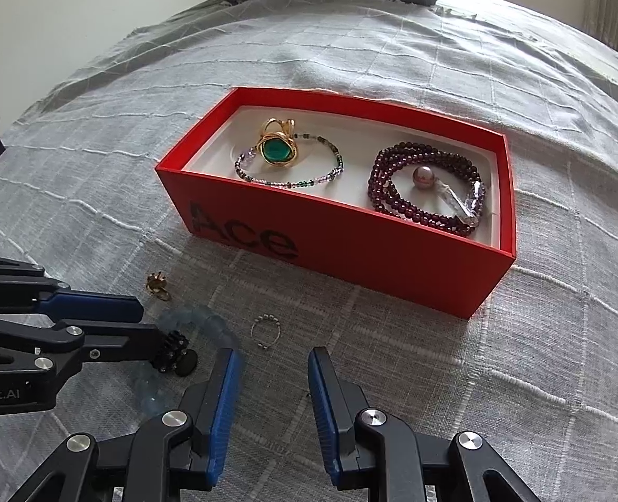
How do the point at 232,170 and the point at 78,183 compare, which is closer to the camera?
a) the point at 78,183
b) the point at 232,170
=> b)
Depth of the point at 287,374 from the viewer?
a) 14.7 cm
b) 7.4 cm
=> a)
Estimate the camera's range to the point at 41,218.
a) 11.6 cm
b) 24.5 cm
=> b)
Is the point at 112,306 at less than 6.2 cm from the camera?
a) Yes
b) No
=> b)
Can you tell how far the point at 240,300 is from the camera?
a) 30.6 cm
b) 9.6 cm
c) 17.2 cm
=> c)
